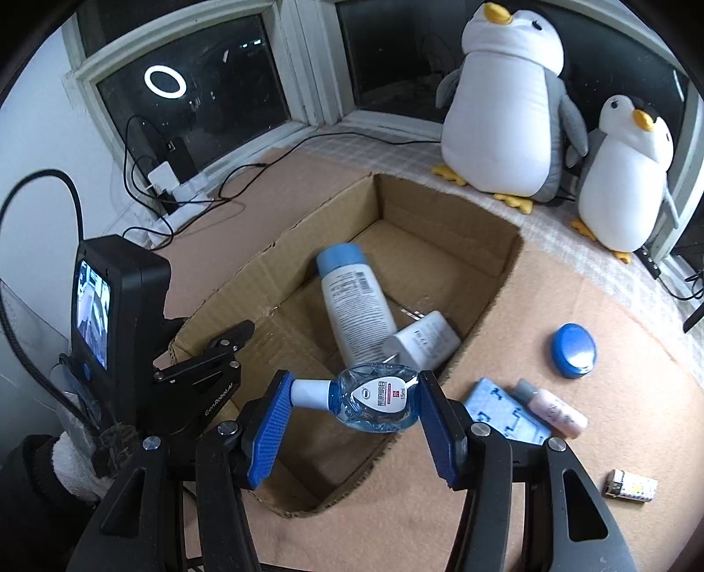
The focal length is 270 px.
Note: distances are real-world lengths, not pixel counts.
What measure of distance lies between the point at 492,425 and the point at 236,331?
215 mm

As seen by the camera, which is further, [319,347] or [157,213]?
[157,213]

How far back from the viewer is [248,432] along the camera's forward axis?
0.073 meters

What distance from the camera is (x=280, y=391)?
9.9cm

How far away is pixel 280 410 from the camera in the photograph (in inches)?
3.74

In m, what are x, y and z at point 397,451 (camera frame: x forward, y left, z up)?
(0.176, -0.032, -0.105)

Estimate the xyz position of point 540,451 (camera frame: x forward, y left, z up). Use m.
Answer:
(0.063, -0.060, -0.047)

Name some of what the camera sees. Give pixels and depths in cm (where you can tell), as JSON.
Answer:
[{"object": "ring light", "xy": [164, 82]}, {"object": "checked sill", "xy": [387, 145], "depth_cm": 43.1}]

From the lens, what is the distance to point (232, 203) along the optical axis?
0.393 metres

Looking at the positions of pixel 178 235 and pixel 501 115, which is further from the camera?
pixel 178 235

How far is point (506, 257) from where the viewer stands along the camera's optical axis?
0.214 meters

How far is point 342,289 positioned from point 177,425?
0.516ft

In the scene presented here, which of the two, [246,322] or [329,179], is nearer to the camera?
[246,322]

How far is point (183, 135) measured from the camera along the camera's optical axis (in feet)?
1.205

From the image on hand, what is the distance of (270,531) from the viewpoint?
0.488 ft

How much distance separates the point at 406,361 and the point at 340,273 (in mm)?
95

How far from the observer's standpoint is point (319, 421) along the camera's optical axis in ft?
0.624

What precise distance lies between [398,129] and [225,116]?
36.1cm
